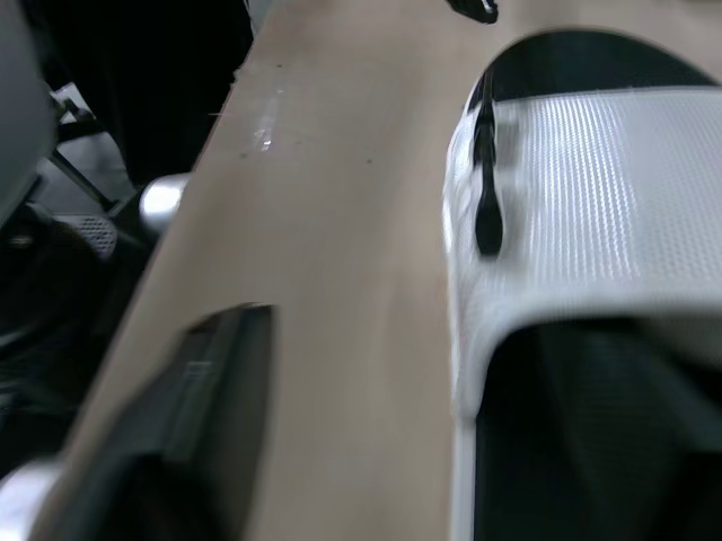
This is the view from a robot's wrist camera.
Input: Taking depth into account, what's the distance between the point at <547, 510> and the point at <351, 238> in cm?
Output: The actual distance between the point at <547, 510> and the point at <351, 238> is close to 9.8 centimetres.
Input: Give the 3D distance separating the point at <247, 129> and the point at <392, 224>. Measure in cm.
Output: The point at <392, 224> lies at a distance from the point at <247, 129> of about 8.6 centimetres.
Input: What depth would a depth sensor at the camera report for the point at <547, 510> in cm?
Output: The estimated depth of the point at <547, 510> from the camera is 8.2 centimetres.
